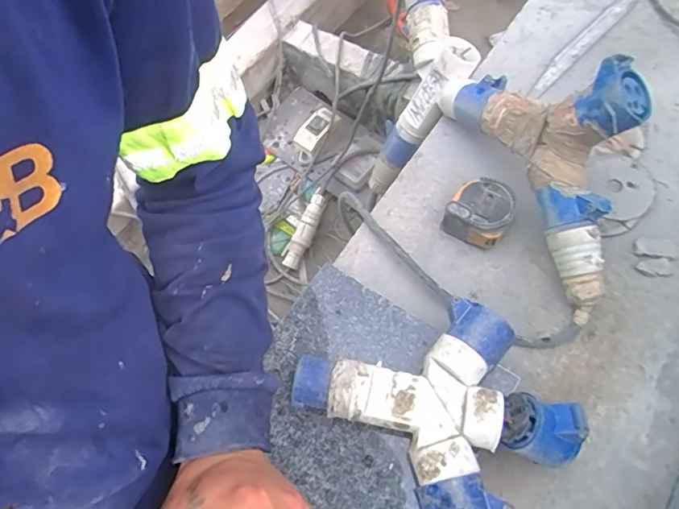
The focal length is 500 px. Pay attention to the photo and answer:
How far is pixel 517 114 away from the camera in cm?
51.7

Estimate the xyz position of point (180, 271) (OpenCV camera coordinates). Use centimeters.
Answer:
(-11.3, 1.2, 35.1)

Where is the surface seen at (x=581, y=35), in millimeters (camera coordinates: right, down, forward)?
(314, -284, 643)

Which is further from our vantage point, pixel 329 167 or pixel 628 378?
pixel 329 167

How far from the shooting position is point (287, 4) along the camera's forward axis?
1.426m

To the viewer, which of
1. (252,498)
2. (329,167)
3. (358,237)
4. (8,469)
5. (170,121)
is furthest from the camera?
(329,167)

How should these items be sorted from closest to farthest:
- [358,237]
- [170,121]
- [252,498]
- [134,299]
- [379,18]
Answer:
1. [252,498]
2. [170,121]
3. [134,299]
4. [358,237]
5. [379,18]

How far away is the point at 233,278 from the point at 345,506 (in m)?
0.222

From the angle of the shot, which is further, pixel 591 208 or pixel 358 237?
pixel 358 237

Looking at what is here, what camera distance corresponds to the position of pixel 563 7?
26.92 inches

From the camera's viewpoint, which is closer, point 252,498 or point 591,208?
point 252,498

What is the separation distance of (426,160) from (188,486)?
44.9 centimetres

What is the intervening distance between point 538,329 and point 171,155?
38.4 cm

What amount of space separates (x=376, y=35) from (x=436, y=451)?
5.318 ft

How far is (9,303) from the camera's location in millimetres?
205

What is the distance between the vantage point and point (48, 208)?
0.661ft

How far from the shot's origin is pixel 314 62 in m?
1.409

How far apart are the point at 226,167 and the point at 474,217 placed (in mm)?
282

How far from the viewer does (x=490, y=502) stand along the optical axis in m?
0.377

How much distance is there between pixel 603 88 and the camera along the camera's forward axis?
428 millimetres

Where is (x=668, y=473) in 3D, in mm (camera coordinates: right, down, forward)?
(287, 191, 434)

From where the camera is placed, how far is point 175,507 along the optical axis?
27.7 cm

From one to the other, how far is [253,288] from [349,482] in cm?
19.6
